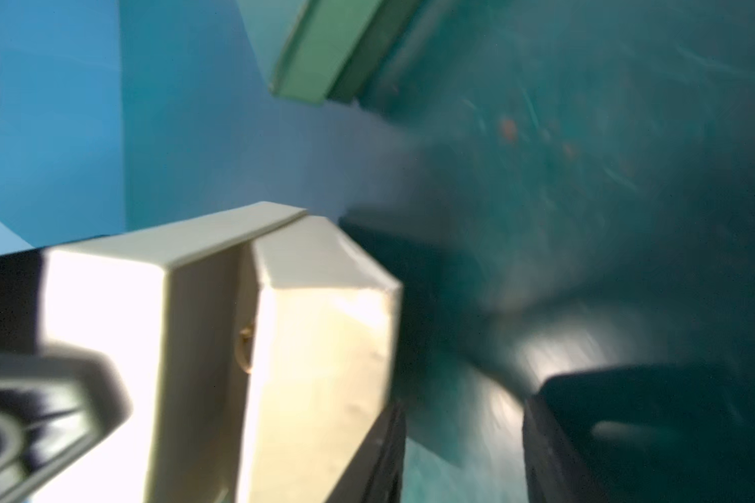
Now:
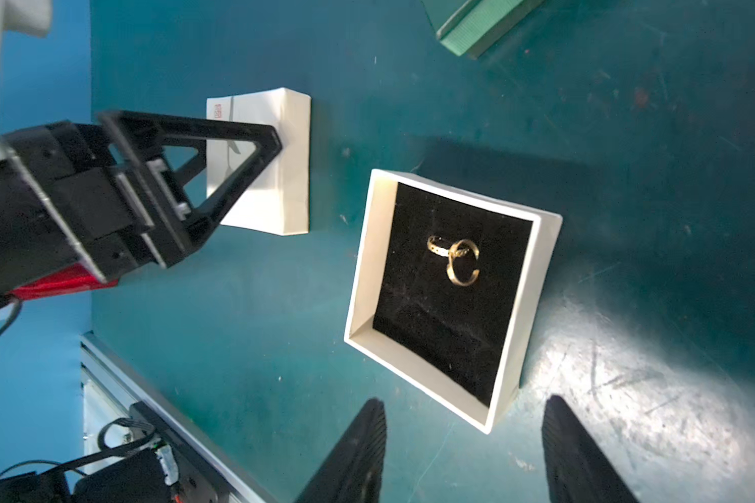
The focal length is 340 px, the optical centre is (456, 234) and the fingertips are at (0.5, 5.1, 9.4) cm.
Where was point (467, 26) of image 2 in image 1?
[301, 74]
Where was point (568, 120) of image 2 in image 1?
[435, 168]
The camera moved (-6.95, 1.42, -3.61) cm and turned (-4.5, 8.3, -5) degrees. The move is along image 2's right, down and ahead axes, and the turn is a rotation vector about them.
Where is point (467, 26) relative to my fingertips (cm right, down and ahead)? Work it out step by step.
In image 1: (301, 74)
Lens distortion: small
Without the rotation = (301, 74) rotated by (4.5, -8.3, 5) degrees = (246, 8)
Shift in x = 246 - 467 = -221 px
Pixels from centre = 246 - 456 = -210 px
Depth = (focal length * move right - pixels from centre * move ahead) / shift = (340 * (-6.95) - (-210) * (-3.61)) / (-221) = (-2363 - 758.1) / (-221) = -3121.1 / (-221) = 14.1 cm
Right of the camera: about 0.5 cm
Down from the camera: about -8.0 cm
Offset = (right, down, depth) - fingertips = (0.5, -8.0, 14.1) - (0.5, 5.1, 9.4) = (0.0, -13.1, 4.7) cm
Would closing now pinch that exact spot? no
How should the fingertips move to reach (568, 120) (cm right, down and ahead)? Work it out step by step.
In image 1: (435, 168)
Lens distortion: small
Without the rotation = (435, 168) rotated by (4.5, -8.3, 5) degrees = (391, 134)
Shift in x = 391 - 568 = -177 px
Pixels from centre = 391 - 456 = -65 px
Depth = (focal length * move right - pixels from centre * move ahead) / shift = (340 * (-6.95) - (-65) * (-3.61)) / (-177) = (-2363 - 234.65) / (-177) = -2597.65 / (-177) = 14.7 cm
Right of the camera: about 4.8 cm
Down from the camera: about -4.6 cm
Offset = (right, down, depth) - fingertips = (4.8, -4.6, 14.7) - (0.5, 5.1, 9.4) = (4.3, -9.7, 5.3) cm
Would closing now pinch that exact spot? no
